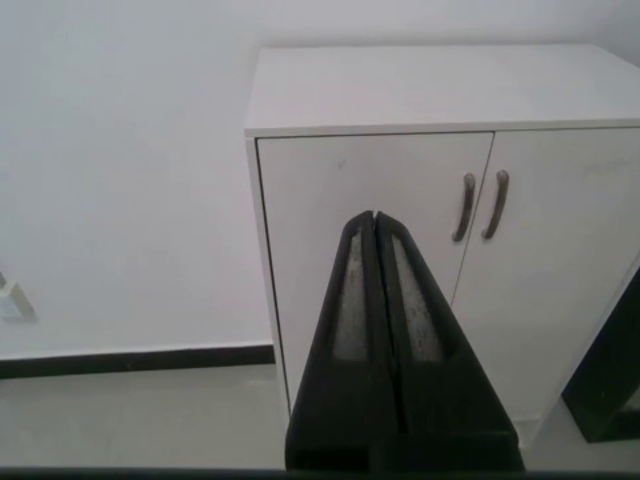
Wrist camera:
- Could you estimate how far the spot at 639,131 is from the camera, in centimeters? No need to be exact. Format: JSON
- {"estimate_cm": 39}
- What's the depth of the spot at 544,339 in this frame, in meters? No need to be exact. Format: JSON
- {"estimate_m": 0.58}
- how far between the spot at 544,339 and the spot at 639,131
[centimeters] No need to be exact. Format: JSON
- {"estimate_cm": 31}
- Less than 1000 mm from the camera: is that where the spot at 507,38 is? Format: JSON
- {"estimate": true}
